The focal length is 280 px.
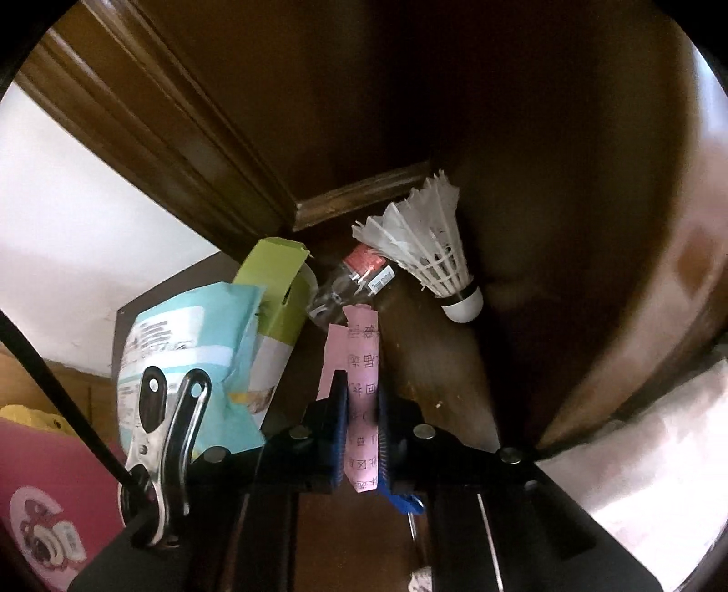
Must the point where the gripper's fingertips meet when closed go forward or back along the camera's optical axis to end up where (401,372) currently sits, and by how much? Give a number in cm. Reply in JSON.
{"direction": "forward", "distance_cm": 8.5}

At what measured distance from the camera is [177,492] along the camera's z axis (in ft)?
0.156

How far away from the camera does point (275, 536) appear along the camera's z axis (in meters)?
0.041

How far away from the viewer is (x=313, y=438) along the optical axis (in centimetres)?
7.8

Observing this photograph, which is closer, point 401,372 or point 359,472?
point 359,472

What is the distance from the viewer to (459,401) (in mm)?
195

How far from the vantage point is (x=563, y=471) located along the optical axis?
4.88 inches

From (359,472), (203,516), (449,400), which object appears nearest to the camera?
(203,516)

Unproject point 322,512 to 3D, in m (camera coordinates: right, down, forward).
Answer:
(-0.039, 0.190, 0.201)

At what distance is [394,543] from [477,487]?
20.0 cm

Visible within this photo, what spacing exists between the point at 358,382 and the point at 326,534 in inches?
7.81

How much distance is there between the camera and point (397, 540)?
0.175 m

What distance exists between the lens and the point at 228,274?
0.871 feet

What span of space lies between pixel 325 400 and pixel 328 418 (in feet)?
0.035

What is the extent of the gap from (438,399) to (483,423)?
4.1 centimetres

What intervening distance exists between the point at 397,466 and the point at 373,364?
0.172 ft

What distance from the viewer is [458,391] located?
0.647 ft

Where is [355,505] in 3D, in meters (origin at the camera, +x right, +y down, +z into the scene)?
(-0.008, 0.175, 0.196)

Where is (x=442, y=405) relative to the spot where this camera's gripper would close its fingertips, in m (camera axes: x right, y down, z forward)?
(0.058, 0.041, 0.068)

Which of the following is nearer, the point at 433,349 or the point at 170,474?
the point at 170,474

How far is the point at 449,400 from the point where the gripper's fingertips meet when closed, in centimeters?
10.0

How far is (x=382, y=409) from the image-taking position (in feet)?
0.315

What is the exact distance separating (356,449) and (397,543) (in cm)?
15.9

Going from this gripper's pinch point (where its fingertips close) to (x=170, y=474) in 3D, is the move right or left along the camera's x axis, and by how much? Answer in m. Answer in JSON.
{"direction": "left", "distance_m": 0.054}

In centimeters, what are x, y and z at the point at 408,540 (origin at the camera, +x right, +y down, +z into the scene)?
(3.7, 20.1, 17.2)

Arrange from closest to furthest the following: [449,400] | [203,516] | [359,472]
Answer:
[203,516] < [359,472] < [449,400]

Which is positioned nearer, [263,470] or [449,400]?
[263,470]
